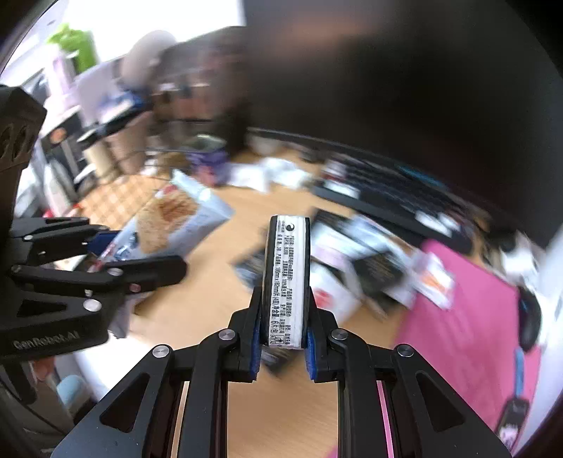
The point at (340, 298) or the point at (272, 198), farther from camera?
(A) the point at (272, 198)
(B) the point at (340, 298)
(A) the point at (272, 198)
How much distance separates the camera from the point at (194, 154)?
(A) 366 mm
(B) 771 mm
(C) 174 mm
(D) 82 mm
(A) 366 mm
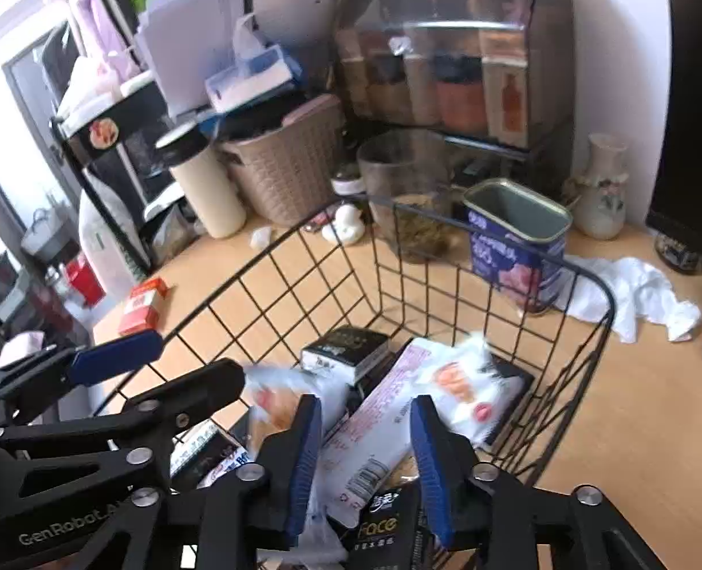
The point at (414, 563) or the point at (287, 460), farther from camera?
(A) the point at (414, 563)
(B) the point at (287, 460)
(A) the point at (414, 563)
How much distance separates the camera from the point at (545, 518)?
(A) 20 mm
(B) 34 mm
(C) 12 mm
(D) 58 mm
(D) 58 mm
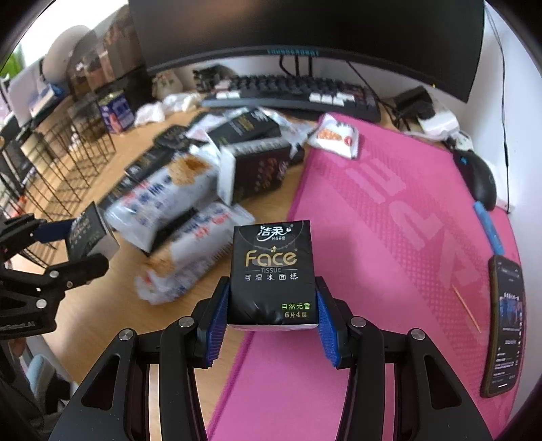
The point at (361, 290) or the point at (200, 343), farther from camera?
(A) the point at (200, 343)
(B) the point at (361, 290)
(B) the point at (361, 290)
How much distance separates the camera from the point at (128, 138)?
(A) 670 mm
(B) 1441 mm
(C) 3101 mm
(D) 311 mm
(D) 311 mm
